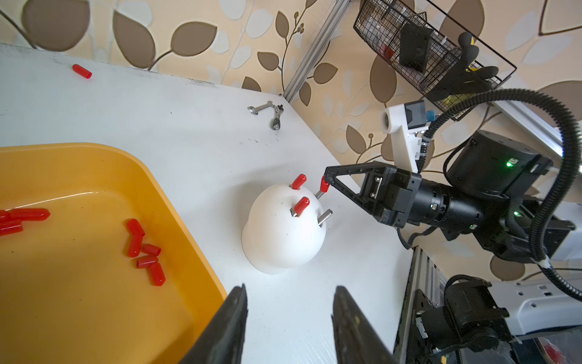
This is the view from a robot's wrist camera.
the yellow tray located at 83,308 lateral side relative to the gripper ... left
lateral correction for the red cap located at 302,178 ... right 1.5 cm
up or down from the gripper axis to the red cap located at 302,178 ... down
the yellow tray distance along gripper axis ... 5.3 cm
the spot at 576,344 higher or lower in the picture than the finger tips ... lower
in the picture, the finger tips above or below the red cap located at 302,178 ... below
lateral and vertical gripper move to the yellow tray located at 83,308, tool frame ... left 18.7 cm and down 9.1 cm
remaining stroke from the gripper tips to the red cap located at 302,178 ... 18.0 cm
